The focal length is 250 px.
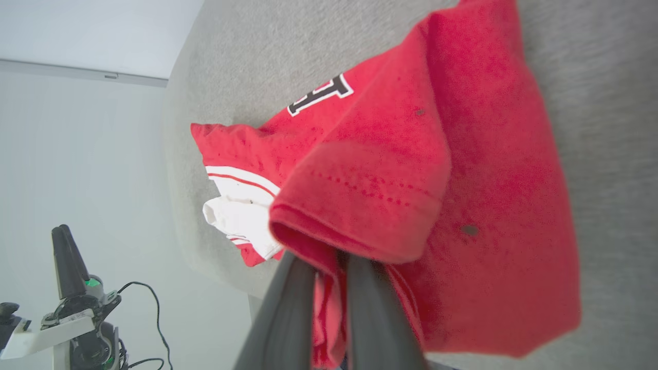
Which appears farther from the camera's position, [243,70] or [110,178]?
[110,178]

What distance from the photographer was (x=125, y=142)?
0.835 meters

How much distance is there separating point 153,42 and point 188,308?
2.890ft

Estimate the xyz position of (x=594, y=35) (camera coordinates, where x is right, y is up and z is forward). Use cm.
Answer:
(11.0, 6.2, 9.8)

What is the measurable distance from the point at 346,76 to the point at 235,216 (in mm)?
194

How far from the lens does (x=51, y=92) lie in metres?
0.711

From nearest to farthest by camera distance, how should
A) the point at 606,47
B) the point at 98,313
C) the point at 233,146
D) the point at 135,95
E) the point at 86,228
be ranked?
the point at 606,47 → the point at 233,146 → the point at 98,313 → the point at 86,228 → the point at 135,95

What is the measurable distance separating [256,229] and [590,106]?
0.257 m

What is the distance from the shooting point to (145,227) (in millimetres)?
818

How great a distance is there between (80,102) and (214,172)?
83.7 centimetres

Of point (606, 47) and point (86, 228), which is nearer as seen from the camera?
point (606, 47)

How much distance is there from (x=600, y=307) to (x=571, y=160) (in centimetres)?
6.9

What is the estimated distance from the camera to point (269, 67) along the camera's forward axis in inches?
10.43

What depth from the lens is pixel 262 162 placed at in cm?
24.1

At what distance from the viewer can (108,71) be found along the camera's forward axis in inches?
31.83

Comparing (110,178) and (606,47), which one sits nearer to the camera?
(606,47)

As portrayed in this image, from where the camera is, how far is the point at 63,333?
0.260 m

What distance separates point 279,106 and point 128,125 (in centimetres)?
88.2

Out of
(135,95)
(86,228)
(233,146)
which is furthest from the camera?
(135,95)

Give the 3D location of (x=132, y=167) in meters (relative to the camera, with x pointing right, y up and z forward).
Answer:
(-0.667, 0.052, 0.836)

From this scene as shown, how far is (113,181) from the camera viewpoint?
0.798 meters

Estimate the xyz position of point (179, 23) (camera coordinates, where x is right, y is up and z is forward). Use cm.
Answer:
(-40.5, 43.1, 66.3)

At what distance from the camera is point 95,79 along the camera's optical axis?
79.0 centimetres
